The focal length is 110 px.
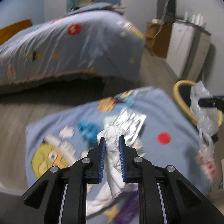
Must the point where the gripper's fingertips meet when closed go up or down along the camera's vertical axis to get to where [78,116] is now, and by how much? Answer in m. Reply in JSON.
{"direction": "up", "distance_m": 0.023}

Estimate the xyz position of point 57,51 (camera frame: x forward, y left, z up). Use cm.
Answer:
(45.7, 30.1, 33.7)

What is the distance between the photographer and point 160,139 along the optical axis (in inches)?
10.29

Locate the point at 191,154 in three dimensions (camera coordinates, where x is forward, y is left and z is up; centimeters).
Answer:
(21.8, -22.4, -11.7)

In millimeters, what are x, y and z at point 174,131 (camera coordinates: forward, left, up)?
(269, -183, -56)

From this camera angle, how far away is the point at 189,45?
1.785 feet

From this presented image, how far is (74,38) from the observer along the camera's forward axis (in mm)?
420

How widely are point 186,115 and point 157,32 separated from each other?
130.1 cm

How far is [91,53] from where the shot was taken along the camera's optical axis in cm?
46.2

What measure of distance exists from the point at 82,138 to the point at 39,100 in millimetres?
676

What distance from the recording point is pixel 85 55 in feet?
1.545

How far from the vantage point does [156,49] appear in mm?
1181

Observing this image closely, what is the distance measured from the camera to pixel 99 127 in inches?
11.49

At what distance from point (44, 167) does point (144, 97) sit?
37.2 cm

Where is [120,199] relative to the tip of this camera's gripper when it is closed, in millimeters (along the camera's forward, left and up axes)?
(26, -16, -135)

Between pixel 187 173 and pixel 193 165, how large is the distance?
32 mm

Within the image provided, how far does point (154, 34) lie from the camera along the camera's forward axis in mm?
1031

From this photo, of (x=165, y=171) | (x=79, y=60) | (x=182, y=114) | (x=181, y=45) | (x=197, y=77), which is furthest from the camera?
(x=197, y=77)

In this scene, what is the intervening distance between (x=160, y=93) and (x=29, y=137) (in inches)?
19.03

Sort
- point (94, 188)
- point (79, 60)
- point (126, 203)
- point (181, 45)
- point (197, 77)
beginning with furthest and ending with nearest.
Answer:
1. point (197, 77)
2. point (181, 45)
3. point (79, 60)
4. point (94, 188)
5. point (126, 203)

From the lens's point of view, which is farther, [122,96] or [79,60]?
[79,60]

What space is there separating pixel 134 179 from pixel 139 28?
323.2 cm

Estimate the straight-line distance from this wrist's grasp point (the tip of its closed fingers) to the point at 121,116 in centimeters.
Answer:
15.2

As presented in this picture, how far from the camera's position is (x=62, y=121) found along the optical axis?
0.984 feet

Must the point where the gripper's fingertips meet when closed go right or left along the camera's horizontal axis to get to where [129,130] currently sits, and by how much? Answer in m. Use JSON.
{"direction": "right", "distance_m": 0.042}

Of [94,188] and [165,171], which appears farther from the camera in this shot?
[94,188]

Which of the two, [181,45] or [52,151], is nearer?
[52,151]
